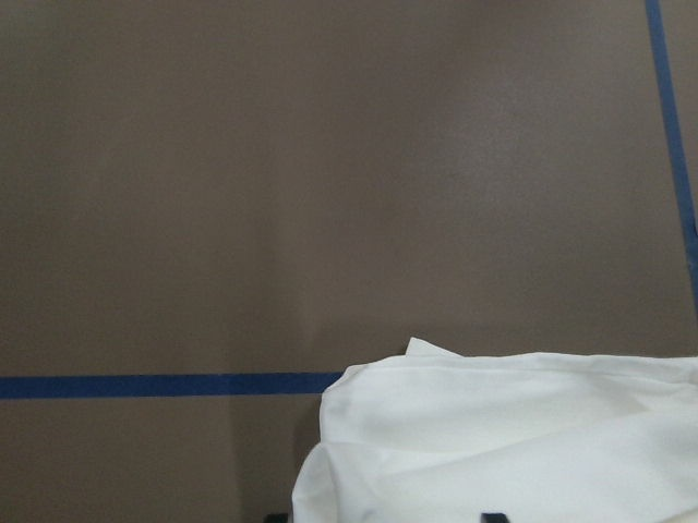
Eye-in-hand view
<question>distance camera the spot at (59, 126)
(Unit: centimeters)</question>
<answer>I'd say 26.2 centimetres.</answer>
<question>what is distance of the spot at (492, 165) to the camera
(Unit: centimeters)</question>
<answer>It's about 28.1 centimetres away.</answer>
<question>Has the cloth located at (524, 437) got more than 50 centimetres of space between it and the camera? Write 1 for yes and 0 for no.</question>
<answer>0</answer>
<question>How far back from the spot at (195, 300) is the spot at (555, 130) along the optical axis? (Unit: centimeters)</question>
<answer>That's about 4.0 centimetres.</answer>
